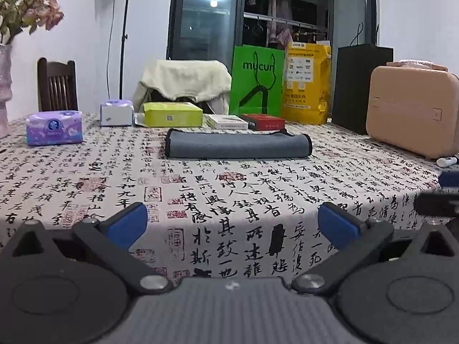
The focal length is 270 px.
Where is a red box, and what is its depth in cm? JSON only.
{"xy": [259, 122], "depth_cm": 79.2}
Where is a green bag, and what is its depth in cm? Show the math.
Position in the image: (257, 67)
Edges: (231, 79), (282, 81)
Apparent span = sqrt((282 - 231)^2 + (81 - 79)^2) = 51 px
Physical span: about 18.8 cm
Distance from the camera = focal length * physical span / apparent span = 270 * 18.8 / 51 = 99.5 cm
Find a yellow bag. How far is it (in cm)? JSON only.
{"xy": [307, 62], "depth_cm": 95.2}
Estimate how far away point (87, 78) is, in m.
1.633
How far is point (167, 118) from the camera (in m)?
0.754
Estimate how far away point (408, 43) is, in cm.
267.9
